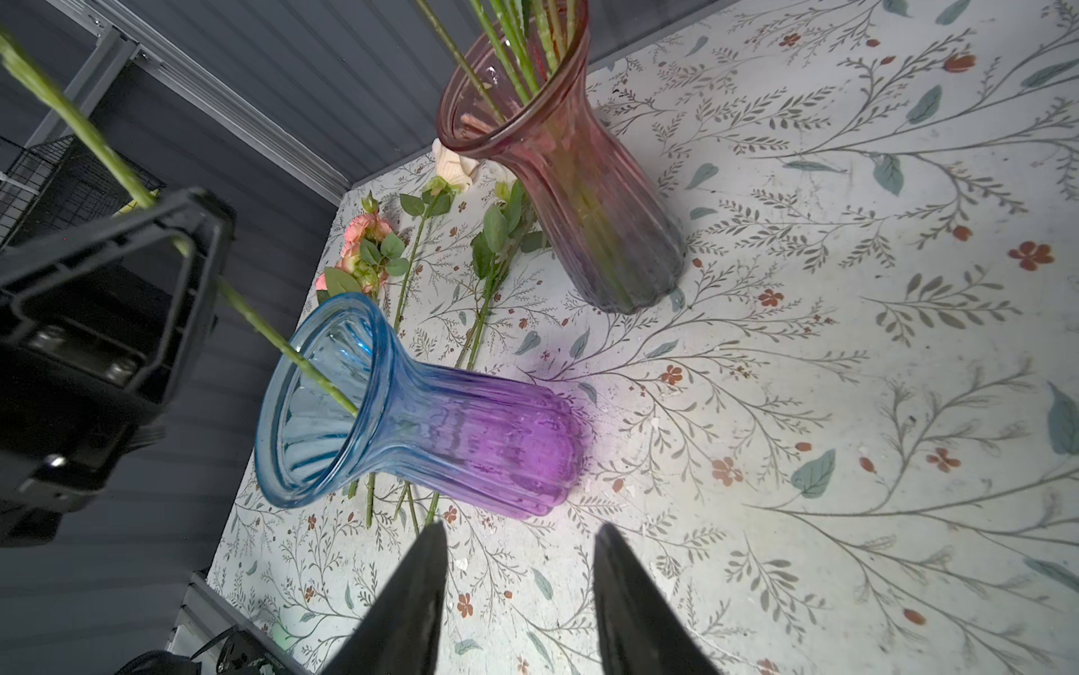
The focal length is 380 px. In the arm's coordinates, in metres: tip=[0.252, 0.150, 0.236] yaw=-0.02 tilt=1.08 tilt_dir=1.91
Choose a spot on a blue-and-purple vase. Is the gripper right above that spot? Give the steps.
Blue-and-purple vase: pixel (420, 432)
Spot straight below the gripper: (696, 548)
Offset right in the picture ~ -0.099 m
Offset up in the picture ~ 0.053 m
Picture right, in the arm's axes = (cos(yaw), sin(yaw)) = (cos(-0.02), sin(-0.02)) = (1.000, -0.020)
Picture up, in the arm's axes = (-sin(yaw), cos(yaw)) = (0.020, 1.000)
Move = offset right * picture right + offset up * picture up = -0.099 * (1.000, -0.020) + 0.053 * (0.020, 1.000) = (-0.098, 0.055) m
Goal = tip + move = (0.252, 0.150) + (-0.098, 0.055) = (0.154, 0.205) m
Length of the move = sqrt((-0.098)**2 + 0.055**2) = 0.112 m
Lined up (within 0.02 m)? 0.112 >= 0.02, so no
